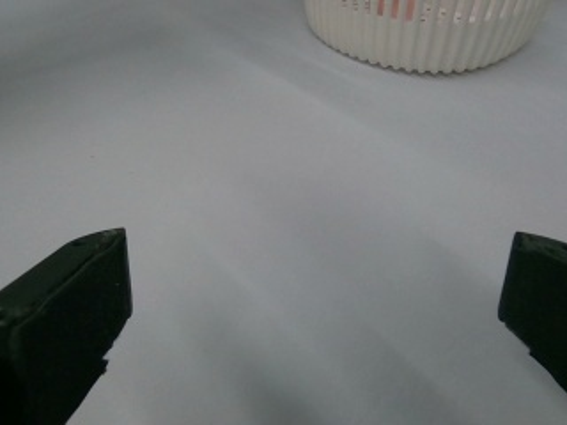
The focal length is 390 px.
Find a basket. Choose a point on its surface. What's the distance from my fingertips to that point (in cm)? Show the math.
Where the fingertips would meet: at (306, 234), depth ≈ 11.2 cm
Basket: at (424, 36), depth ≈ 20.5 cm
Forward = object depth − fingertip depth = 20.5 − 11.2 = 9.3 cm
Right of the fingertips ≈ 7.1 cm
Down from the fingertips ≈ -10.1 cm
Total distance = √(forward² + right² + down²) = √(9.3² + 7.1² + (-10.1)²) = 15.5 cm
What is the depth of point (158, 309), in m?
0.146
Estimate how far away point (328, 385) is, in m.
0.122
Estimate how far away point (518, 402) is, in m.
0.112
